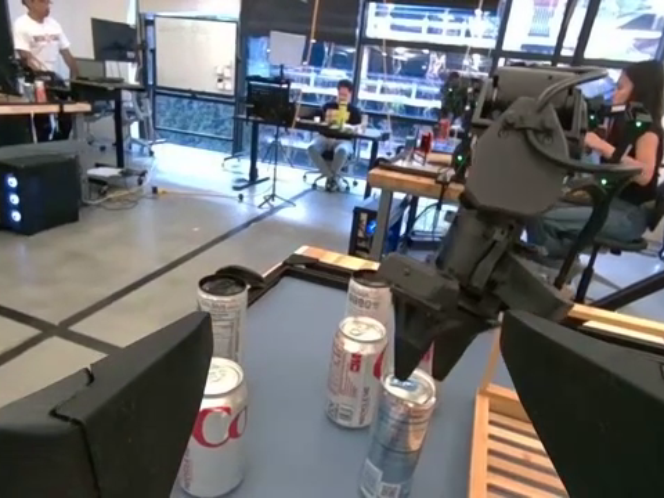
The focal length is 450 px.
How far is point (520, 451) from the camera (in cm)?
50.6
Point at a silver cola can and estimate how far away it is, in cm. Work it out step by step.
Pixel: (361, 336)
Edges: (347, 427), (363, 317)
Apparent size = √((363 - 347)² + (427 - 317)²) = 111 px
Real size ≈ 13.0 cm
Distance from the camera = focal length × real size / apparent size = 450 × 13.0 / 111 = 52.7 cm
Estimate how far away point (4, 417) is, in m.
0.058
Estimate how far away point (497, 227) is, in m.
0.358
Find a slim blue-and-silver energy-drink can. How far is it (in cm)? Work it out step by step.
Pixel: (408, 400)
Edges: (372, 429), (424, 440)
Apparent size = √((424 - 372)² + (440 - 429)²) = 53 px
Real size ≈ 4.7 cm
Distance from the camera = focal length × real size / apparent size = 450 × 4.7 / 53 = 39.9 cm
